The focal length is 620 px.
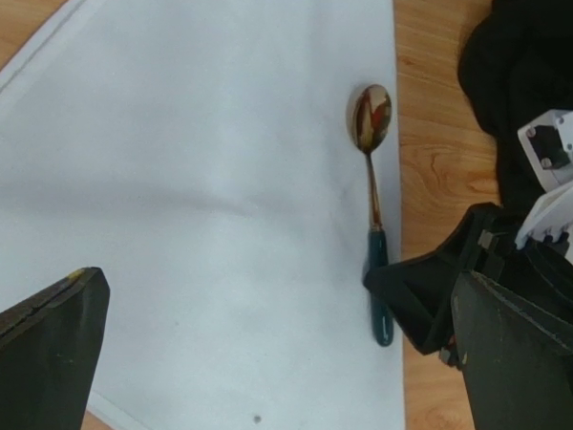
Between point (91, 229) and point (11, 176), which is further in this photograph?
point (91, 229)

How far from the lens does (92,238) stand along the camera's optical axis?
348 millimetres

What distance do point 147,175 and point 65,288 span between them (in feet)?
0.795

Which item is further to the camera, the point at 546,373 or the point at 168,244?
the point at 168,244

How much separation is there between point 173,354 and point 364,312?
0.480 feet

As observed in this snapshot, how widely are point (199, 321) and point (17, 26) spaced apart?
0.197m

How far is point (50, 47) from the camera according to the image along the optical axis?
0.334m

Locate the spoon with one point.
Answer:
(371, 181)

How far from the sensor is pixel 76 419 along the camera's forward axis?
12.9 centimetres

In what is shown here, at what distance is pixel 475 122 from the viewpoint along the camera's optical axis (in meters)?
0.509

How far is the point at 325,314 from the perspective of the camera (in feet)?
1.418

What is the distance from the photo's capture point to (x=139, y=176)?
36.1cm

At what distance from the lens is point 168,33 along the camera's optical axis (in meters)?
0.369

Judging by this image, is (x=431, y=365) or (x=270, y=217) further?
(x=431, y=365)

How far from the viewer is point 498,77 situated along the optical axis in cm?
49.7

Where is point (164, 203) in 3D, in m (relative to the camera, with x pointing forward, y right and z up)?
(0.369, -0.072, 0.007)

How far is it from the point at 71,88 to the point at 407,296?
0.790ft

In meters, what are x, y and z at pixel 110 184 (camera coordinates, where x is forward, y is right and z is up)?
(0.352, -0.100, 0.017)
